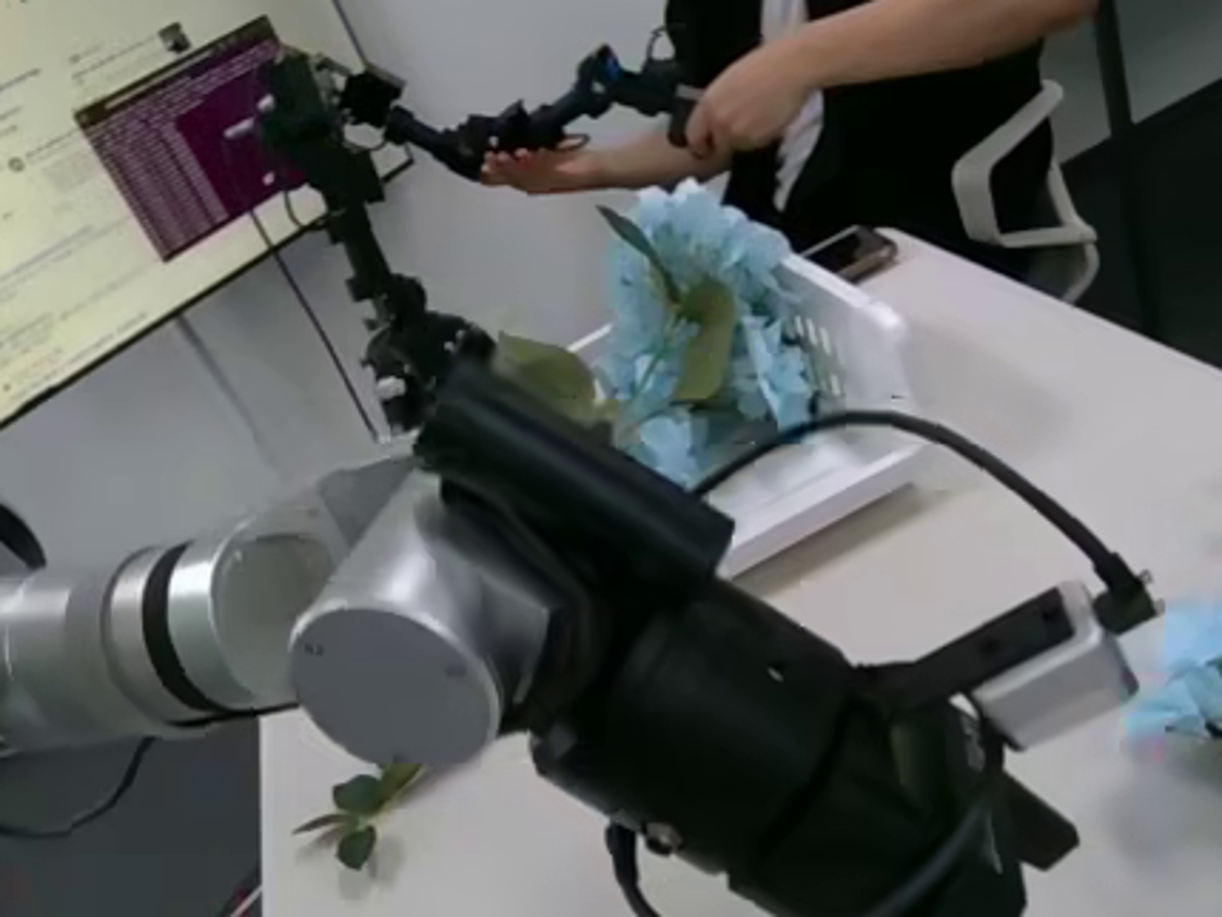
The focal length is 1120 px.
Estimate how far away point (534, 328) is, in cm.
258.9
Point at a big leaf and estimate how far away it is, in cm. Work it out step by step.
Location: (707, 363)
Endpoints: (703, 401), (711, 279)
Size in pixels = √((711 − 703)² + (401 − 279)²) = 122 px
Physical size ≈ 9.2 cm
Depth = focal length × physical size / size in pixels = 1120 × 9.2 / 122 = 84.5 cm
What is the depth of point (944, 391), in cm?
85.8
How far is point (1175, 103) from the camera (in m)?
2.767
